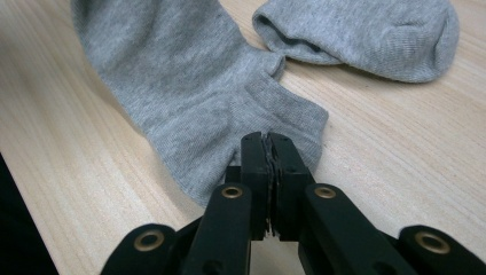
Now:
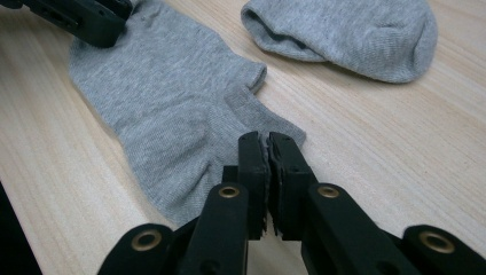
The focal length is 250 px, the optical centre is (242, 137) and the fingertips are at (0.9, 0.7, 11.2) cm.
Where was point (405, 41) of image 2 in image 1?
[425, 40]
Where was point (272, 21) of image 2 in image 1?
[284, 25]
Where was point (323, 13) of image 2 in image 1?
[337, 14]
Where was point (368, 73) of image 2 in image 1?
[387, 74]
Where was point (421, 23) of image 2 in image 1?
[442, 19]
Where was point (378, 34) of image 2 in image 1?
[397, 34]
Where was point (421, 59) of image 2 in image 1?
[443, 56]
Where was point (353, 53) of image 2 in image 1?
[371, 54]
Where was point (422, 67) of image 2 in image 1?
[444, 64]
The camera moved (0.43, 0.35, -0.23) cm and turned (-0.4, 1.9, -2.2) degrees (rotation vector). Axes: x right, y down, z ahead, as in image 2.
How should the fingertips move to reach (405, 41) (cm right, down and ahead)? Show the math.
In image 1: (425, 40)
Lens distortion: small
Without the rotation = (425, 40) rotated by (0.4, -1.9, 2.2) degrees = (417, 47)
Disparity in x = 417 - 405 = 12 px
Pixels from centre = 417 - 242 = 175 px
Depth = (focal length * move right - pixels from centre * move ahead) / disparity = (250 * 0.43 - 175 * (-0.23)) / 12 = (107.5 - (-40.25)) / 12 = 147.75 / 12 = 12.3 cm
Right of the camera = (x - centre x) * depth / focal length = (405 - 242) * 12.3 / 250 = 8.0 cm
Down from the camera = (y - centre y) * depth / focal length = (41 - 137) * 12.3 / 250 = -4.7 cm
From the fingertips = (right, down, depth) - fingertips = (8.0, -4.7, 12.3) - (0.9, 0.7, 11.2) = (7.1, -5.4, 1.1) cm
Between the fingers? no
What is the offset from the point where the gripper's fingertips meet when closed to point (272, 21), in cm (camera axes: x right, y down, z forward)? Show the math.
In image 1: (284, 25)
Lens distortion: small
Without the rotation = (284, 25) rotated by (0.4, -1.9, 2.2) degrees = (280, 25)
Disparity in x = 280 - 272 = 8 px, too small to triangulate
Depth: about 13.2 cm
Right of the camera = (x - centre x) * depth / focal length = (272 - 242) * 13.2 / 250 = 1.6 cm
Down from the camera = (y - centre y) * depth / focal length = (21 - 137) * 13.2 / 250 = -6.1 cm
From the fingertips = (right, down, depth) - fingertips = (1.6, -6.1, 13.2) - (0.9, 0.7, 11.2) = (0.7, -6.8, 2.0) cm
Between the fingers? no
